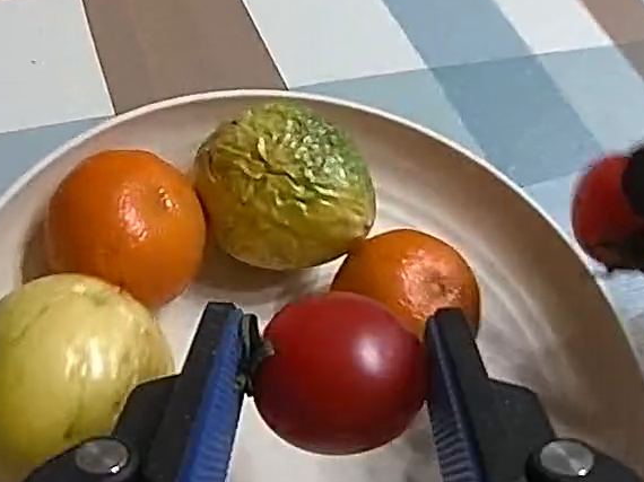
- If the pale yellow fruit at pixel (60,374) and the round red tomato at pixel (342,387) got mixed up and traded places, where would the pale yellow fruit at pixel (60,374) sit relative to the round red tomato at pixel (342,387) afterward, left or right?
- Right
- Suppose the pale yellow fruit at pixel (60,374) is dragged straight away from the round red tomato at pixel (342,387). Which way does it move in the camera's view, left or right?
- Left
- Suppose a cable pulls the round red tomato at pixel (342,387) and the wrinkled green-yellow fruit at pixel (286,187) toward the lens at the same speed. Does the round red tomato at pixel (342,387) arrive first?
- Yes
